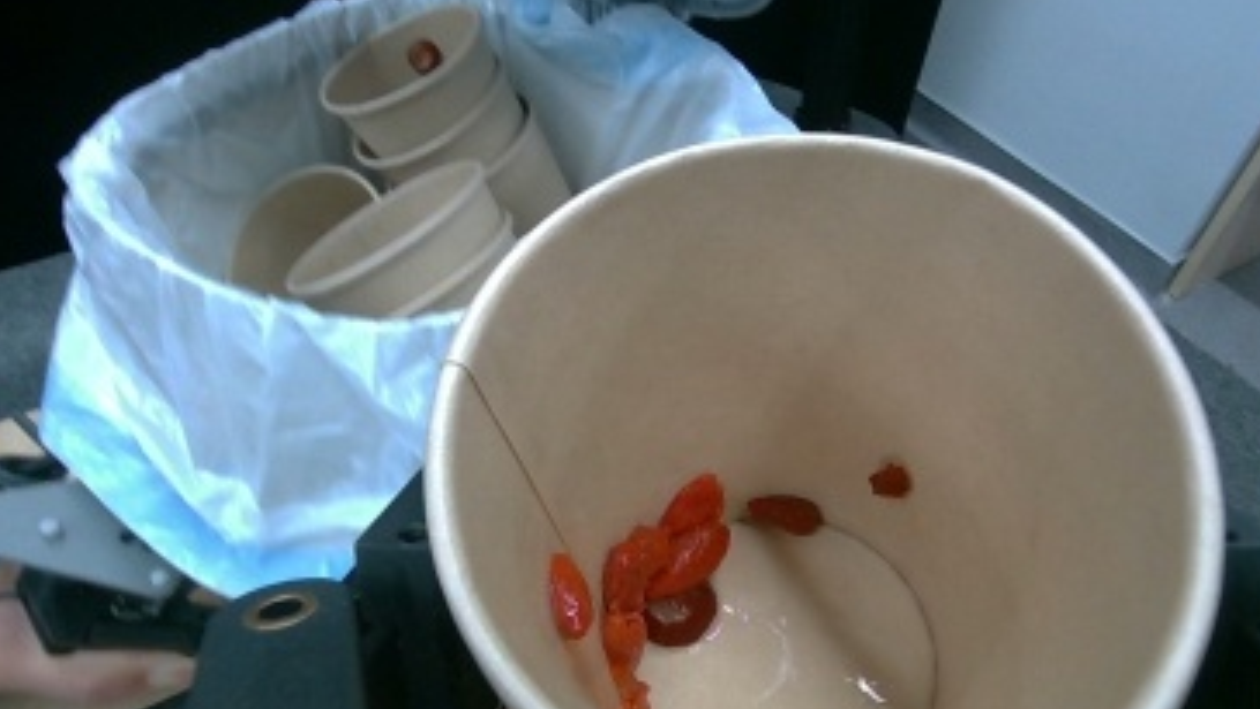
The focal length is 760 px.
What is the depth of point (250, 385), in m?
0.205
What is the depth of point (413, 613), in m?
0.073
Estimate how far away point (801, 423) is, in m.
0.141
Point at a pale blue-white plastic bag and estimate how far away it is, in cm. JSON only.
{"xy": [240, 402], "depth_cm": 20.9}
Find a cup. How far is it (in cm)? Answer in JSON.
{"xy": [396, 102], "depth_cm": 27.6}
